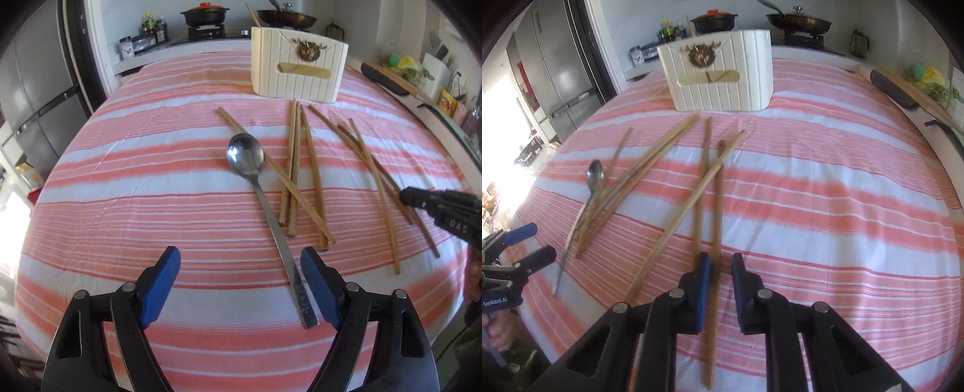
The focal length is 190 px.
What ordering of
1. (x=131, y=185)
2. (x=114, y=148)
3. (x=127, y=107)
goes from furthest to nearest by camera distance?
1. (x=127, y=107)
2. (x=114, y=148)
3. (x=131, y=185)

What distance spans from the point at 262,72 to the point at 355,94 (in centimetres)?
25.8

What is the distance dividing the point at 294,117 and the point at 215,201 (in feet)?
0.57

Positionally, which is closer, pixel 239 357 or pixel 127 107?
pixel 239 357

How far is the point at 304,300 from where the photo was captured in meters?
0.11

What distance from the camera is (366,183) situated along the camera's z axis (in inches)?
6.72

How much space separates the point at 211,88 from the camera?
1.002 ft

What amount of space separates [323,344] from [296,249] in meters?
0.08

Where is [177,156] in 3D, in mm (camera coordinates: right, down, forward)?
(-69, -47, 194)

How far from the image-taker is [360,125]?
24.5 centimetres

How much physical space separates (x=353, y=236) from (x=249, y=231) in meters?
0.09

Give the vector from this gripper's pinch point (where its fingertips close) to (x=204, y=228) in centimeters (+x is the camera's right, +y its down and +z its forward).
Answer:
(-2.8, -1.2, 1.3)

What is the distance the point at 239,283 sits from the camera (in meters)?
0.12

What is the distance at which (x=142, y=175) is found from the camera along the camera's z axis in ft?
0.59

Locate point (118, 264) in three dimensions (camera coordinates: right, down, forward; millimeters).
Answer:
(-98, 53, 122)

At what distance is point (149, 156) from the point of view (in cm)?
19.6

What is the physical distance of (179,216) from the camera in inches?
5.91

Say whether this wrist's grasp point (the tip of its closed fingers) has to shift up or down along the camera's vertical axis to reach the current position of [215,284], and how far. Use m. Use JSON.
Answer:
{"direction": "down", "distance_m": 0.023}

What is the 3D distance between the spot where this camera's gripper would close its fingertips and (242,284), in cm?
2.7

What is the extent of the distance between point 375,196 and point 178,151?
8.87 inches

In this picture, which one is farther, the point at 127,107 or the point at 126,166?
the point at 127,107

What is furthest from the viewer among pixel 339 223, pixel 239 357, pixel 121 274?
pixel 339 223

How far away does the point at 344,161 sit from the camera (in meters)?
0.19

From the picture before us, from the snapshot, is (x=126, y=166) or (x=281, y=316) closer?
(x=281, y=316)

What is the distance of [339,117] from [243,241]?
0.26 meters

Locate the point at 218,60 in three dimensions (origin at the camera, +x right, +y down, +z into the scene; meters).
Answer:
(-0.065, -0.432, 0.460)

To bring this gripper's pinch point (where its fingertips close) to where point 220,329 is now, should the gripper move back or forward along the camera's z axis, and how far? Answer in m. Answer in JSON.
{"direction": "back", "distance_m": 0.032}
